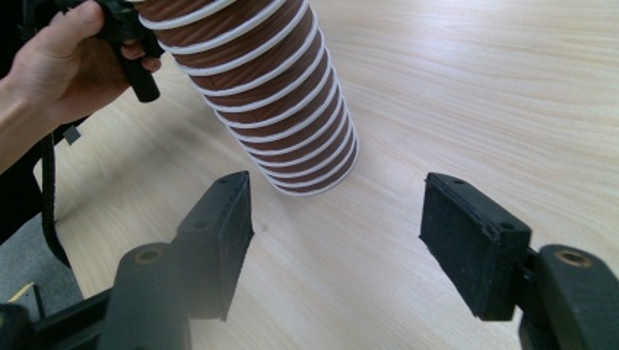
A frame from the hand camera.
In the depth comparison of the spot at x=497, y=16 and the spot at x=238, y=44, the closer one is the spot at x=238, y=44.
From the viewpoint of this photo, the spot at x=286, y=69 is 17.4 centimeters away.
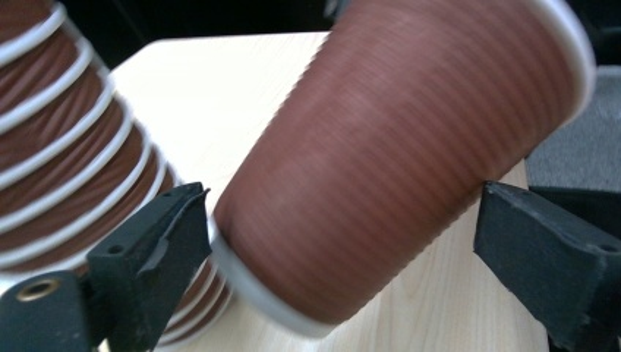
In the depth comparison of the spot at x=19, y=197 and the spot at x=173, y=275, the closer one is the spot at x=173, y=275.
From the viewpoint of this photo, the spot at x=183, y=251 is 7.9 centimeters away.
